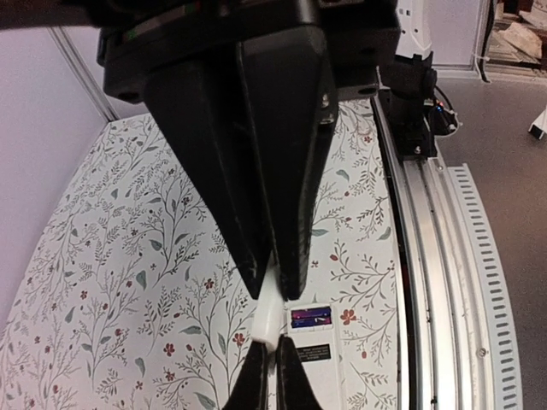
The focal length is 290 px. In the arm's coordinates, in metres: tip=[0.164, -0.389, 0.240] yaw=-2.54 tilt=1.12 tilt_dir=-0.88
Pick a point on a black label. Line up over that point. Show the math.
Black label: pixel (310, 354)
Where the gripper would land: (272, 348)
Offset right in the image ≈ -0.002 m
Offset up in the image ≈ 0.028 m, ignoring height (the point only appears below the landing spot because of the viewpoint)
Image right, in the arm's axes = (cos(yaw), sin(yaw)) = (cos(-2.54), sin(-2.54)) = (-0.824, -0.566)
Image up, in the arm's axes = (-sin(yaw), cos(yaw)) = (0.566, -0.824)
Move = offset right * image right + offset up * image up = -0.002 * (-0.824, -0.566) + 0.028 * (0.566, -0.824) = (0.017, -0.022) m
Target = tip + move = (0.164, -0.389) + (0.017, -0.022) = (0.181, -0.411) m
Length of the move = sqrt(0.017^2 + (-0.022)^2) = 0.028 m
Lined up to begin with (within 0.02 m)? 0.028 >= 0.02, so no
